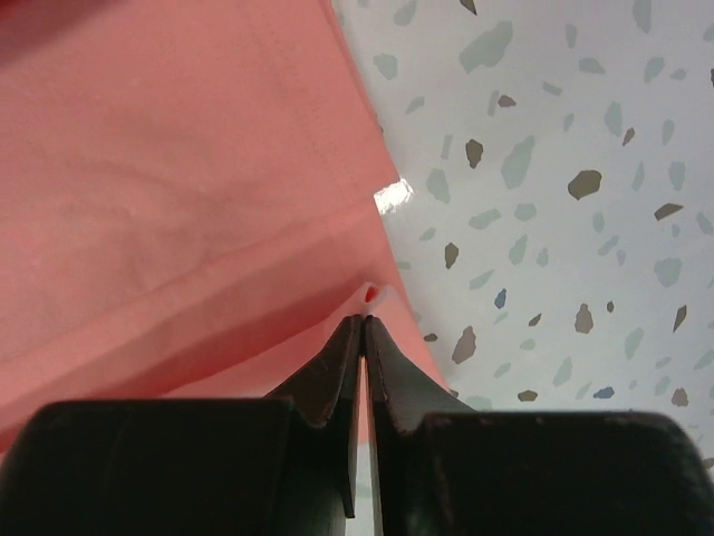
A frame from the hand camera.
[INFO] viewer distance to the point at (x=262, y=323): 20 cm
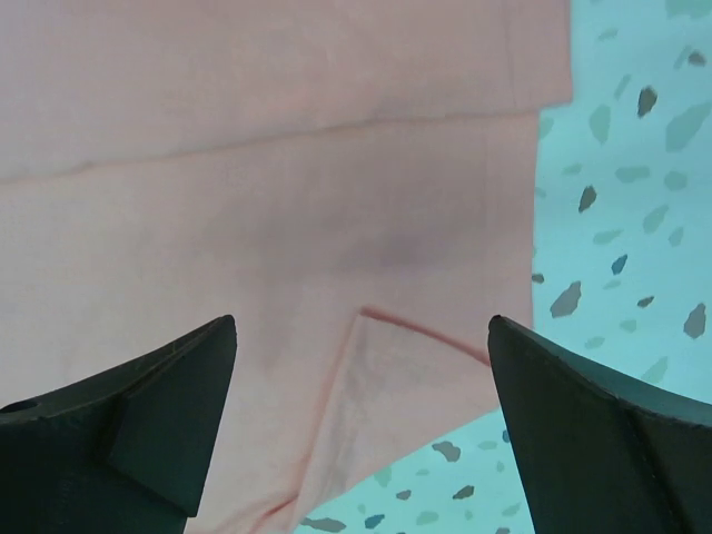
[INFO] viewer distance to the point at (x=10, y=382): 25 cm
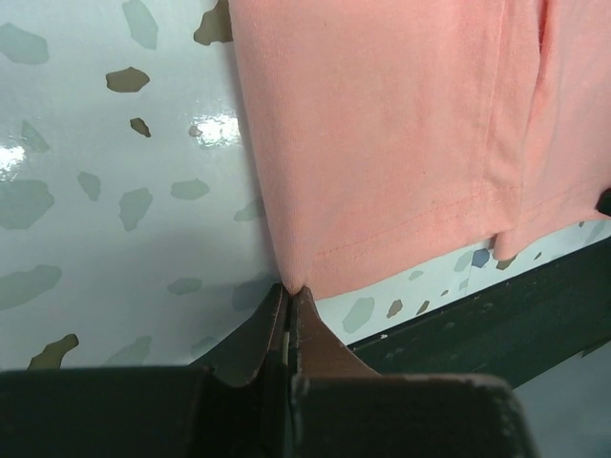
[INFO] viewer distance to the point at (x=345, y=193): 14 cm
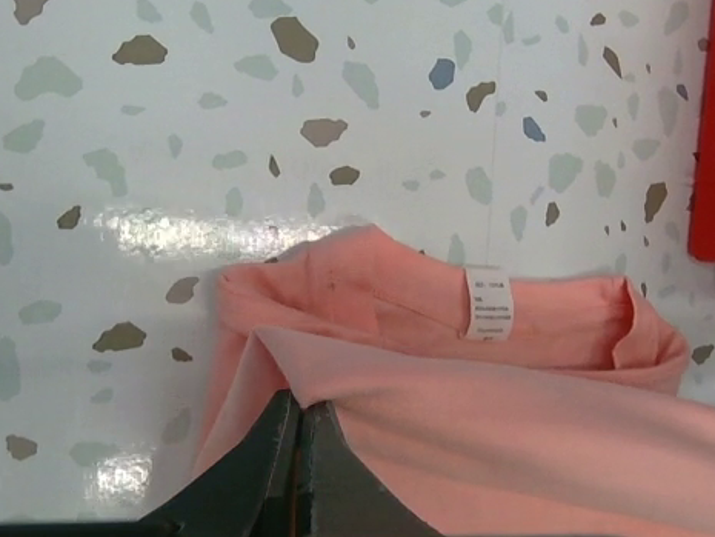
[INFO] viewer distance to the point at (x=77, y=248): 22 cm
